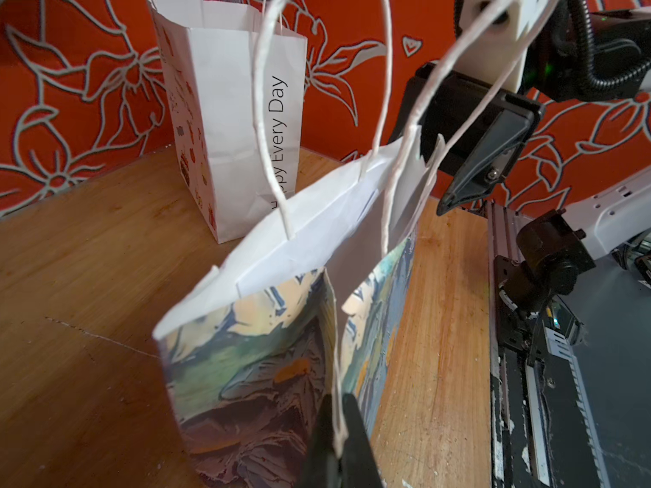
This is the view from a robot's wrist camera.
[INFO] Image up/down needed from the tool axis for the bag at (x=205, y=32): Up
[INFO] lateral correction for the bag at (x=205, y=32): Left by 13.8 centimetres
[INFO] the bag at (x=205, y=32) offset from fingertips along pointing direction: 29.3 centimetres
